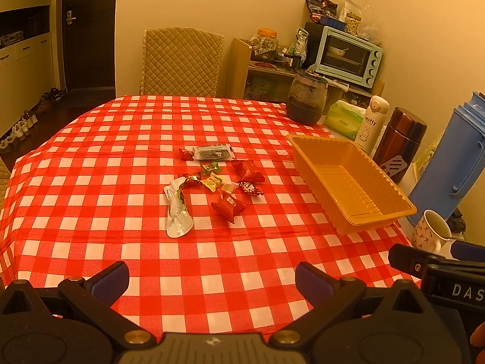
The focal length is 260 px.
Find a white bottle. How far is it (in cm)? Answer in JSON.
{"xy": [376, 113], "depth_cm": 58.9}
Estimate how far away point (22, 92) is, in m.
1.863
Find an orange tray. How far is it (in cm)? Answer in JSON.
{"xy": [358, 197], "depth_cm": 50.3}
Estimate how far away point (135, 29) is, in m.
1.211
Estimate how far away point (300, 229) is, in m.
0.412
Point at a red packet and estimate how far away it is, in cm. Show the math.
Location: (246, 169)
Edge pixels: (240, 160), (255, 183)
Apparent size = sqrt((255 - 240)**2 + (183 - 160)**2) = 27 px
Actual size ~ 5.4 cm
Depth = focal length * actual size / apparent size = 260 * 5.4 / 27 = 52.0 cm
